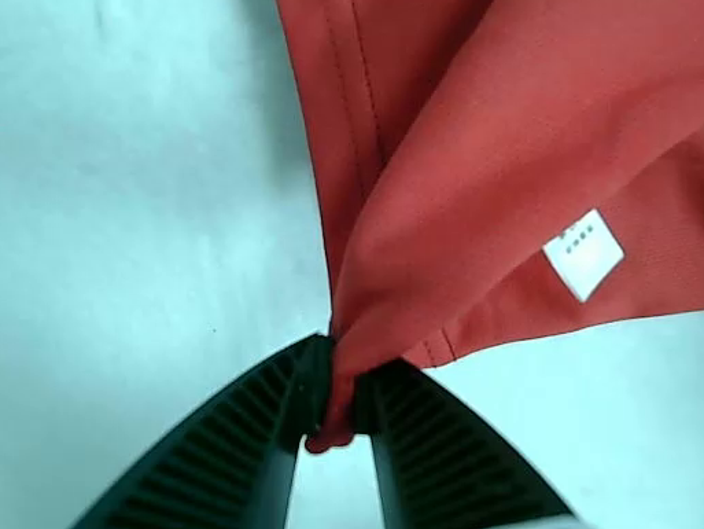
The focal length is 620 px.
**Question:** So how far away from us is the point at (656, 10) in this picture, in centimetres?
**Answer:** Looks like 13.8 cm.

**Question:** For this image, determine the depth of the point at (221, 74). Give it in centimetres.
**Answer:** 16.5 cm from the camera.

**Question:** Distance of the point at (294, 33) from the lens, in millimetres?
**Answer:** About 149 mm from the camera.

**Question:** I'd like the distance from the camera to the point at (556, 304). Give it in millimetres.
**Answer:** Roughly 169 mm.

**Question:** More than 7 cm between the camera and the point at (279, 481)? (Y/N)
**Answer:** Y

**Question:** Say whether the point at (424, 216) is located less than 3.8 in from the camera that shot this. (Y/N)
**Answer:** N

